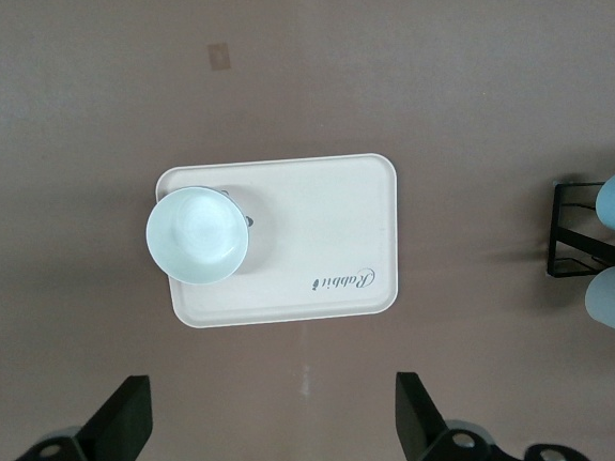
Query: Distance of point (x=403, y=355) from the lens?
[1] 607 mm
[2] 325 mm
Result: [1] 607 mm
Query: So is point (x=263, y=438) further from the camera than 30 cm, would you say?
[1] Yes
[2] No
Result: [1] Yes
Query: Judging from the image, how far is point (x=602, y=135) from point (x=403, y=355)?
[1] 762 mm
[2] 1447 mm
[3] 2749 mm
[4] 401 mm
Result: [4] 401 mm
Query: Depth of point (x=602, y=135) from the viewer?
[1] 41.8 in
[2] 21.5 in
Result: [2] 21.5 in
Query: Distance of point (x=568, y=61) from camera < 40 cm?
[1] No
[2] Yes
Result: [1] No
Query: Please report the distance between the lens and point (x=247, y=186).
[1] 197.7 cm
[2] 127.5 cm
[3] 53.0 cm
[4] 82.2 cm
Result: [3] 53.0 cm
